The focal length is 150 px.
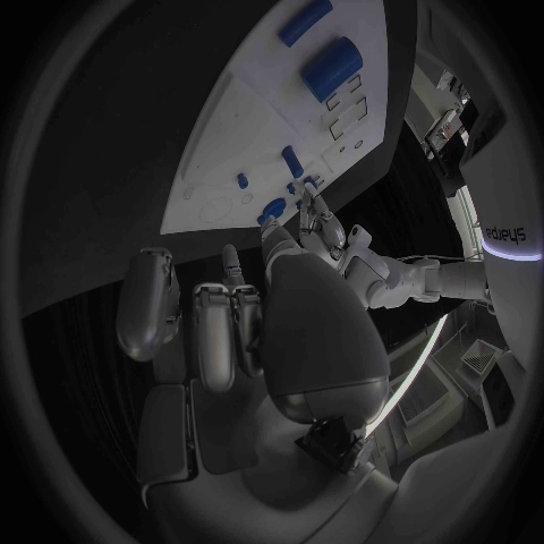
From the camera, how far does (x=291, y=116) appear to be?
15.3 cm

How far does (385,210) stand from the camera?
3.890 feet

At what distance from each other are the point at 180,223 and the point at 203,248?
0.14m

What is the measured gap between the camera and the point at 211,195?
0.21 m

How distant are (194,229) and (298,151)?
213 millimetres

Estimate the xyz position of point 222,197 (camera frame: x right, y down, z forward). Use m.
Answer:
(-0.075, -0.098, 0.234)

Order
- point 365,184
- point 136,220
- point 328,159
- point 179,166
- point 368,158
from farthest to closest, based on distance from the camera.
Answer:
point 365,184 → point 368,158 → point 328,159 → point 136,220 → point 179,166

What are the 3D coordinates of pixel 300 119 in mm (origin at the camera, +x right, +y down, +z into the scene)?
(44, -163, 162)

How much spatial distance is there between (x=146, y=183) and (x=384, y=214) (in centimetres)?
171.1

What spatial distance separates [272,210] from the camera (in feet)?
1.12

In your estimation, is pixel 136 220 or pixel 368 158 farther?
pixel 368 158

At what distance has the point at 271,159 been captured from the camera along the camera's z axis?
0.635 ft

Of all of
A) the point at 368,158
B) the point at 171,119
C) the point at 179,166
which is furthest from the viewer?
the point at 368,158

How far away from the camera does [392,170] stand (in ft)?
3.35

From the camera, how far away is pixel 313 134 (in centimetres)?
19.6

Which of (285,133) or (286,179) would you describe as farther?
(286,179)

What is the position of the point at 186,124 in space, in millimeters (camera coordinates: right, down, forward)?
(-81, -117, 111)

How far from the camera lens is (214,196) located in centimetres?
22.1

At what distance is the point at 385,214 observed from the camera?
1193mm

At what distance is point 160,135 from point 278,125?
12.8 centimetres

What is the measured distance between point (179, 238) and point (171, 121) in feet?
0.65

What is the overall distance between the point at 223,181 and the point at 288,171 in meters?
0.12

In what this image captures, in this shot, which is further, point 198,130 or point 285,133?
point 285,133
